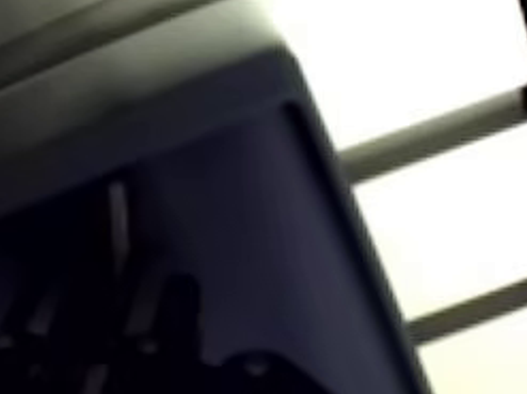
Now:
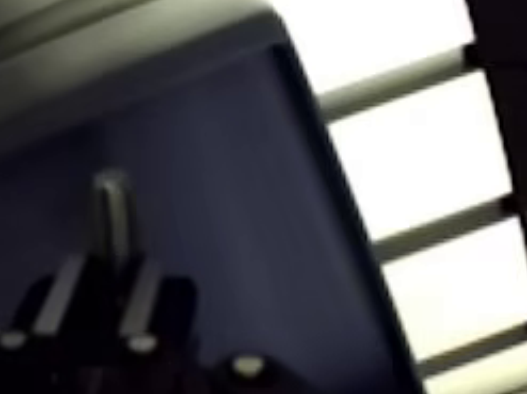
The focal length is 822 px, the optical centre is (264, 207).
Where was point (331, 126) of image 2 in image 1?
[360, 189]
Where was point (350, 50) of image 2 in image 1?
[384, 93]
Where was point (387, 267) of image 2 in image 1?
[424, 348]
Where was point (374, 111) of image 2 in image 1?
[417, 167]
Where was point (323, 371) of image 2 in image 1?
out of view
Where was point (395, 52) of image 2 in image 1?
[441, 95]
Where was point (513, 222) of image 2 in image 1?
out of view
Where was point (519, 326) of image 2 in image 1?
out of view
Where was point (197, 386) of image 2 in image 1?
moved
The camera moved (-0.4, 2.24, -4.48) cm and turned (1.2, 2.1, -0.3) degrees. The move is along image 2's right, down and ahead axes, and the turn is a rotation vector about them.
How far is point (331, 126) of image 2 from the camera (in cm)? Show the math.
Same point in image 1: (360, 189)
Lens distortion: small
Corrected for the turn = (360, 189) rotated by (-1.2, -2.1, 0.3) degrees = (330, 207)
Parallax in y = 207 − 126 = 81 px
Pixels from centre = 207 − 207 = 0 px
Depth = (focal length × move down − pixels from centre × move ahead) ÷ parallax = (822 × 2.24 − 0 × (-4.48)) ÷ 81 = (1841.28 − 0) ÷ 81 = 1841.28 ÷ 81 = 22.7 cm
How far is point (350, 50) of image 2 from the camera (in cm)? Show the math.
Same point in image 1: (384, 93)
Lens distortion: small
Corrected for the turn = (384, 93) rotated by (-1.2, -2.1, 0.3) degrees = (354, 112)
Parallax in y = 112 − 50 = 62 px
Pixels from centre = 112 − 207 = -95 px
Depth = (focal length × move down − pixels from centre × move ahead) ÷ parallax = (822 × 2.24 − (-95) × (-4.48)) ÷ 62 = (1841.28 − 425.6) ÷ 62 = 1415.68 ÷ 62 = 22.8 cm
